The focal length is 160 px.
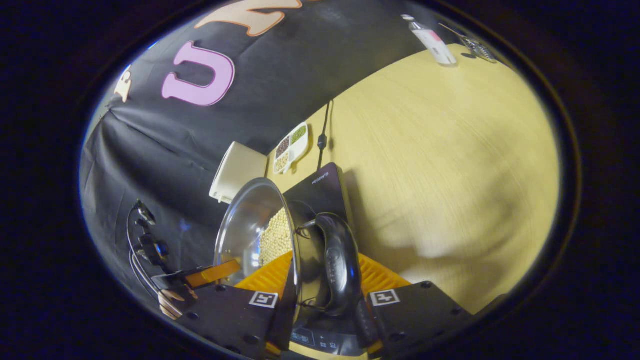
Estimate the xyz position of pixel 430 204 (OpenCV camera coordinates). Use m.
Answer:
(0.137, 0.029, 0.165)

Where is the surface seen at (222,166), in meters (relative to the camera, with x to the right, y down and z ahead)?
(-0.307, -0.061, 0.433)

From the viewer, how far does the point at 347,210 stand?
0.631ft

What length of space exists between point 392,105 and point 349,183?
21.4cm

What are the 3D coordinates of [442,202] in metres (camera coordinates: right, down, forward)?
(0.148, 0.026, 0.154)

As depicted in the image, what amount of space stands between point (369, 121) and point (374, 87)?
0.153 meters

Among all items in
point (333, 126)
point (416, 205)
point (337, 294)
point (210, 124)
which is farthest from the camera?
point (210, 124)

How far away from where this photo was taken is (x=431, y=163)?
7.21 inches

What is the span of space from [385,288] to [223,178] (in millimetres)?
486

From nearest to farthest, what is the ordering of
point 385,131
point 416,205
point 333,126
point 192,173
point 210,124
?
point 416,205 → point 385,131 → point 333,126 → point 210,124 → point 192,173

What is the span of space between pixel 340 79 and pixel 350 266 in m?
0.510

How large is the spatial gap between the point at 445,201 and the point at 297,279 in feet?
0.607

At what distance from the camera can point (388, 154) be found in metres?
0.245

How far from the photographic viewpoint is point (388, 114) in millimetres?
278

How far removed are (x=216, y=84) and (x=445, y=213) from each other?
2.132ft

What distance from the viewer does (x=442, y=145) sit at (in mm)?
176

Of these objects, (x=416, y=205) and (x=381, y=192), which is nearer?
(x=416, y=205)

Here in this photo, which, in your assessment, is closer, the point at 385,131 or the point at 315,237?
the point at 315,237

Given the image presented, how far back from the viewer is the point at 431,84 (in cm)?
21.4

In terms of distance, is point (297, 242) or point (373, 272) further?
point (297, 242)

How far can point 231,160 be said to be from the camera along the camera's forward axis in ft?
1.520

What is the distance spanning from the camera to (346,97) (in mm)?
417

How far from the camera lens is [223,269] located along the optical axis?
8.91 inches
